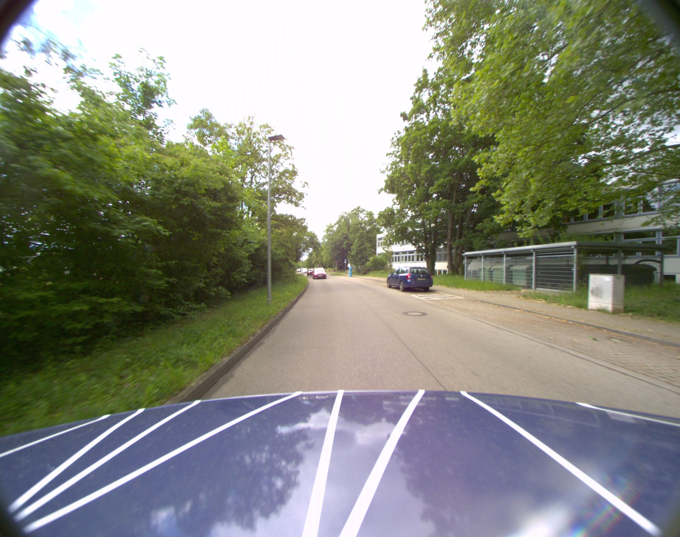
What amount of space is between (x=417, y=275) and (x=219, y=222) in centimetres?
1231

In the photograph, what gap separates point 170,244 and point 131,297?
4.87 feet

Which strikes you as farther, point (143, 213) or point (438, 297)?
point (438, 297)

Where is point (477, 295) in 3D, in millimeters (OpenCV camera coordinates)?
(7108, 1294, 12484)

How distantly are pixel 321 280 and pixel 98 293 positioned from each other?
26.3 meters

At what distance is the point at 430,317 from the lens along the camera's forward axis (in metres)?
7.98

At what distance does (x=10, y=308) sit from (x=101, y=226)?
1350 millimetres

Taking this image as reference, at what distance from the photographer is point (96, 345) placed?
183 inches

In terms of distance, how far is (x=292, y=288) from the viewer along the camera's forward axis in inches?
608

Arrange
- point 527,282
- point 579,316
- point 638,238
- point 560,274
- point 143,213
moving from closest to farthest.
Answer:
point 143,213, point 579,316, point 560,274, point 527,282, point 638,238

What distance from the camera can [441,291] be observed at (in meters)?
15.3

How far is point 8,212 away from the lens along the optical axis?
2.99 metres

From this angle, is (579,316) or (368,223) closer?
(579,316)

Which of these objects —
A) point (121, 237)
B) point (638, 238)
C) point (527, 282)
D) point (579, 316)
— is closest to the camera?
point (121, 237)

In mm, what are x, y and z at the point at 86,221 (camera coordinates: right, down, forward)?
(-3639, -702, 3409)

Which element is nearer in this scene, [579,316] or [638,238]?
[579,316]

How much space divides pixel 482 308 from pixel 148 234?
10288 millimetres

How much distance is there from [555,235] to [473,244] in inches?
295

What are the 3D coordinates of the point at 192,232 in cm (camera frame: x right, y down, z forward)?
(-384, -98, 615)

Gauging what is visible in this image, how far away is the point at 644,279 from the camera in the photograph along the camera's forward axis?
11044mm

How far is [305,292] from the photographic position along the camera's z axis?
15.8m

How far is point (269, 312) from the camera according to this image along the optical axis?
7.76 m

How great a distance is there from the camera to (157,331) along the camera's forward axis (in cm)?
589
